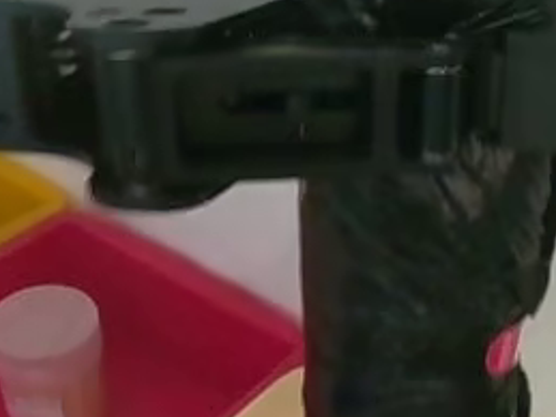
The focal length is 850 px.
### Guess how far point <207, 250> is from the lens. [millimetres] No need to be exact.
459

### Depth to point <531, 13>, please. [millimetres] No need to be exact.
126

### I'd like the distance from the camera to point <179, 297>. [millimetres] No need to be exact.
452

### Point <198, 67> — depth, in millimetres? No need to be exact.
115

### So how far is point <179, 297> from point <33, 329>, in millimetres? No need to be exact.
84

